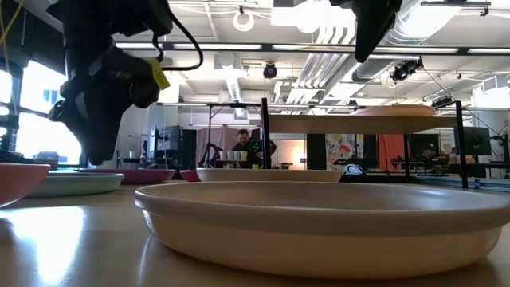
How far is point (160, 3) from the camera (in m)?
0.323
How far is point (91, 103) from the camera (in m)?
0.287
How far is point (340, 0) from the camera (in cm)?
44.3
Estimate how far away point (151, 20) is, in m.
0.313
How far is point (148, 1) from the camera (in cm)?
29.7
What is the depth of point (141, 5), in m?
0.299
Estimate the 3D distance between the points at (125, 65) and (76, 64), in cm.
8.5
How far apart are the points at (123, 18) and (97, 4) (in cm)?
4.9
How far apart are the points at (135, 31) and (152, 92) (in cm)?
7.7
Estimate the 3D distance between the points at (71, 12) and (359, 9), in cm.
38.4
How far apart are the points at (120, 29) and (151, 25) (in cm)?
3.9
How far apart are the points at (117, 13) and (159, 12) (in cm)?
4.8
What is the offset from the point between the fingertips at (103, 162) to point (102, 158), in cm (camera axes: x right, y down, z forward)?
0.8, -0.6, -1.5
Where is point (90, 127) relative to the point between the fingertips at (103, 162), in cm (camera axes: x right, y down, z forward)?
0.1, -4.0, -2.5
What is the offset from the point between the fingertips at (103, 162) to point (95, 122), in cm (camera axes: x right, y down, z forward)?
0.4, -4.6, -2.3
